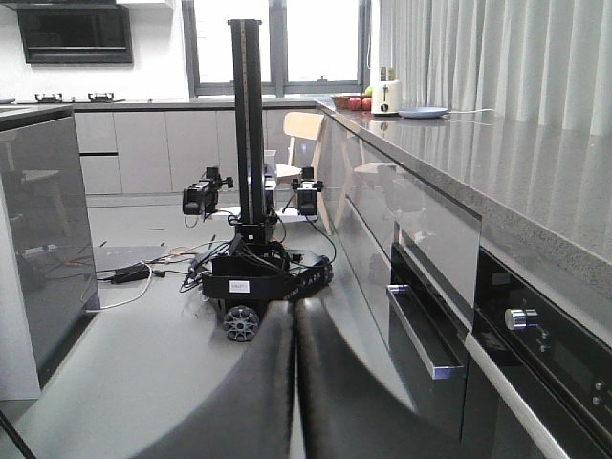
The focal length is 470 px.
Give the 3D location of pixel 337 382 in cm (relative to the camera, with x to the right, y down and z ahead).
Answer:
(0.7, 2.9, 7.9)

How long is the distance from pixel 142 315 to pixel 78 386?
51.2 cm

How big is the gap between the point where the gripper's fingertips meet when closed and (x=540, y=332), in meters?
0.660

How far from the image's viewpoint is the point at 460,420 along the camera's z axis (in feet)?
3.272

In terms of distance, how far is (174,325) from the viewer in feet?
6.815

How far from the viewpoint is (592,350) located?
0.554 metres

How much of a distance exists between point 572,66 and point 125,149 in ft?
10.686

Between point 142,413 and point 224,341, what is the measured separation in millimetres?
468

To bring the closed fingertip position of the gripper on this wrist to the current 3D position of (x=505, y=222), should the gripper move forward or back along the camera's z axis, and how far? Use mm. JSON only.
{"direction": "forward", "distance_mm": 621}

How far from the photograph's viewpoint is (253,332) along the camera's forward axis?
1.959 m

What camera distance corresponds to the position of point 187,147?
3.881 meters

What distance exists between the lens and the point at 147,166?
390.6 cm

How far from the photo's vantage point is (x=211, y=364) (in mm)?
1802

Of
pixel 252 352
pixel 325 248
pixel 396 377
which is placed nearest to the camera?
pixel 252 352

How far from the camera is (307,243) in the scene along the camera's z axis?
119.94 inches

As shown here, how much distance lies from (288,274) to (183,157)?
7.036ft

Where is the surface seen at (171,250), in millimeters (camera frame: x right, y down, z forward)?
(-781, 260, 3006)

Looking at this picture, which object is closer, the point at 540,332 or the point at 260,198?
the point at 540,332

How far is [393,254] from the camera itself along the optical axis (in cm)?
150.7

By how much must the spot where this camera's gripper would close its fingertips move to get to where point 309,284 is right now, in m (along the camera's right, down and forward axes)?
(0.068, 0.328, 2.122)

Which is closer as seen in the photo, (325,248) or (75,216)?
(75,216)

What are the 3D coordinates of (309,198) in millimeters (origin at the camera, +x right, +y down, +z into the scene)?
(66, -48, 2145)

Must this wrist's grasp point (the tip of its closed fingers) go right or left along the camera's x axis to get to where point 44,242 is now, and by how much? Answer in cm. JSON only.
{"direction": "left", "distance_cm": 90.7}

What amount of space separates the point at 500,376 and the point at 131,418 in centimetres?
121.6

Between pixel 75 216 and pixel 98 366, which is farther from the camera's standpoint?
pixel 75 216

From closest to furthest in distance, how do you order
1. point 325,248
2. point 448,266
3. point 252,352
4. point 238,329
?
point 252,352 → point 448,266 → point 238,329 → point 325,248

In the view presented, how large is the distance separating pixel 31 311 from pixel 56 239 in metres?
0.313
